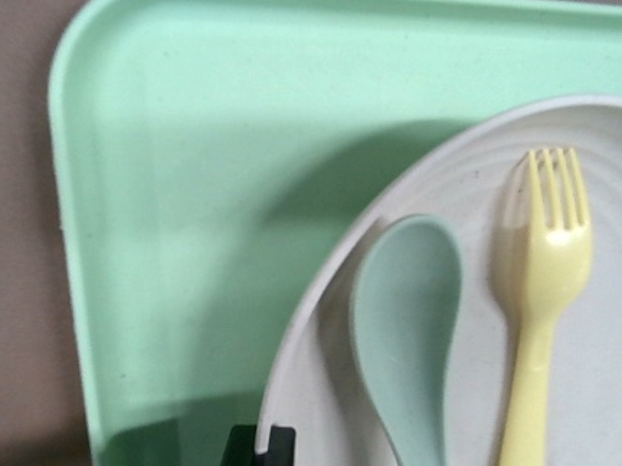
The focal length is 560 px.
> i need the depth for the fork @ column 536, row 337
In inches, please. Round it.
8
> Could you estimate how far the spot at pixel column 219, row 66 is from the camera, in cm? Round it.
15
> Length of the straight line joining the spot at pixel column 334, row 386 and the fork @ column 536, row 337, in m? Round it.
0.08
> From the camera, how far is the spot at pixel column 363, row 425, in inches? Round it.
7
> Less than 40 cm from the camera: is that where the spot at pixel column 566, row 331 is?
yes
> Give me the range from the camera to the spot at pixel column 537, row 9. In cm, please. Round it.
19
